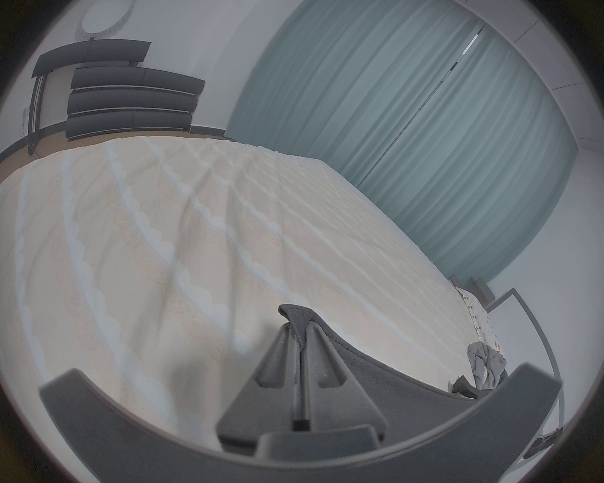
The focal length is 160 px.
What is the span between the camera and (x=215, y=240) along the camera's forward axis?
169 millimetres

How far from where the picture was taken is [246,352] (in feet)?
0.370

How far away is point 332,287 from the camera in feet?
0.743

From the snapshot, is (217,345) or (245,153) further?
(245,153)

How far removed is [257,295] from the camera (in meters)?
0.156

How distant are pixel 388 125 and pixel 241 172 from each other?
4.128 feet

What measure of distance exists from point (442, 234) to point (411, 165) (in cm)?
65.8

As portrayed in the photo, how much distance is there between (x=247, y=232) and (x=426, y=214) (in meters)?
1.458

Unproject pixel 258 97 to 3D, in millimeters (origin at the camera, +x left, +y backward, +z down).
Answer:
(445, -1322, -1497)

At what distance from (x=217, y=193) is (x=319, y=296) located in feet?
0.684

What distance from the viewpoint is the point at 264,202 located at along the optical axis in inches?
11.13

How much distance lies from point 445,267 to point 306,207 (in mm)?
1675

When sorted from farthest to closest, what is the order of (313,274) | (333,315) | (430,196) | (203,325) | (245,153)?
(430,196)
(245,153)
(313,274)
(333,315)
(203,325)

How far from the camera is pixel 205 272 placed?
140 millimetres

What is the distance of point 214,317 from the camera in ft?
0.384

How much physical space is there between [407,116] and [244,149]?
1.250m

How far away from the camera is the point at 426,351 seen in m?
0.239

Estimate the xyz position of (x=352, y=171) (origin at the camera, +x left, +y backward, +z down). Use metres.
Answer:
(-0.414, -1.226, -0.567)

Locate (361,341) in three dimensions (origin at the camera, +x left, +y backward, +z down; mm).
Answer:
(-79, -185, 130)

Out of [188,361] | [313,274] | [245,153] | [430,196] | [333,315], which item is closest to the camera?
[188,361]

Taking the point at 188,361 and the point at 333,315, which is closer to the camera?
the point at 188,361

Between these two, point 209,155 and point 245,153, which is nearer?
point 209,155

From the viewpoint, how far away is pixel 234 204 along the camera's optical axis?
0.229m
